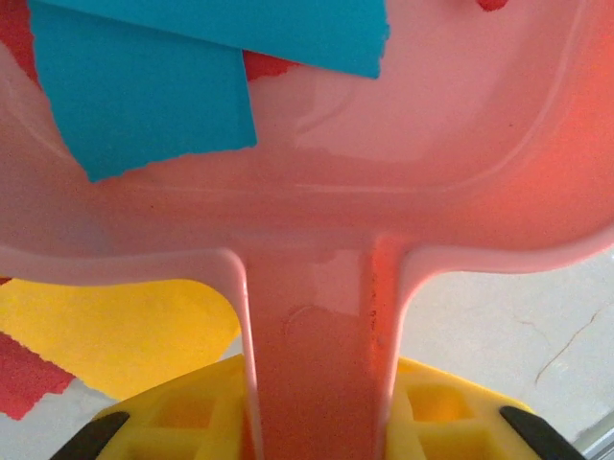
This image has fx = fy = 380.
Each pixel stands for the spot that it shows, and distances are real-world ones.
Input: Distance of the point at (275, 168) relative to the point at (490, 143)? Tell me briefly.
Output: Around 2.0 inches.
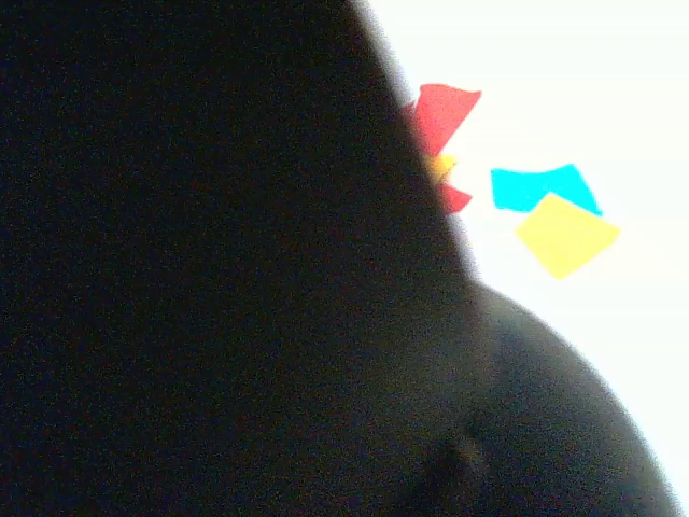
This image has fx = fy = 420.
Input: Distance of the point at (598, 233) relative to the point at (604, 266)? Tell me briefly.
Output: Around 0.9 inches.
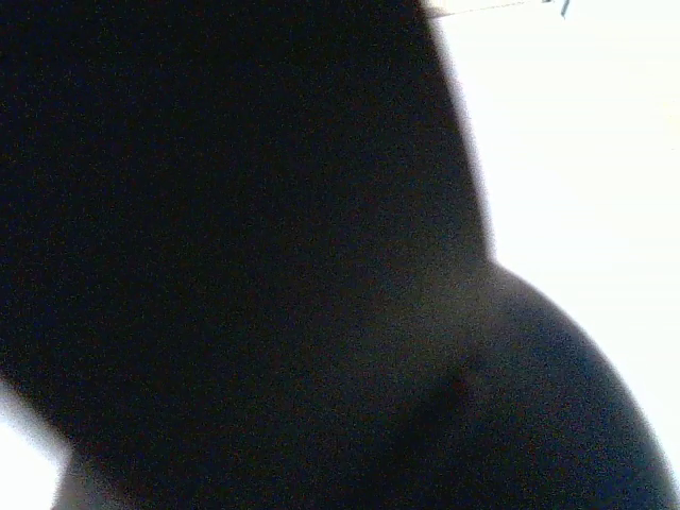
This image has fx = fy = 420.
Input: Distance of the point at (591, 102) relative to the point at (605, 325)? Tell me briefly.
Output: Around 9.1 inches.
